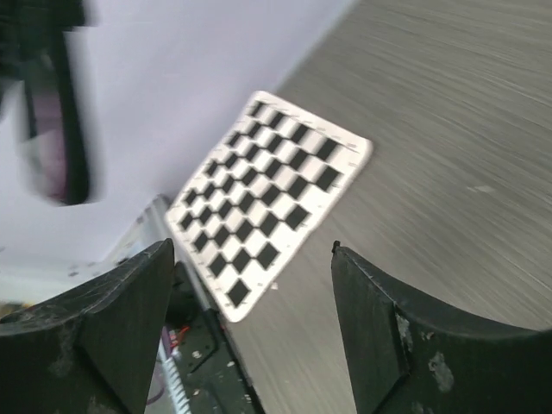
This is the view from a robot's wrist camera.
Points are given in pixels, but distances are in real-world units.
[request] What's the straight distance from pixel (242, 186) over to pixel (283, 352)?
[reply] About 30.1 centimeters
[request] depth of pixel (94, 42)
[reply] About 60.8 centimeters
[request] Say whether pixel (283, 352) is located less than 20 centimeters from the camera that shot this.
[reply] Nope
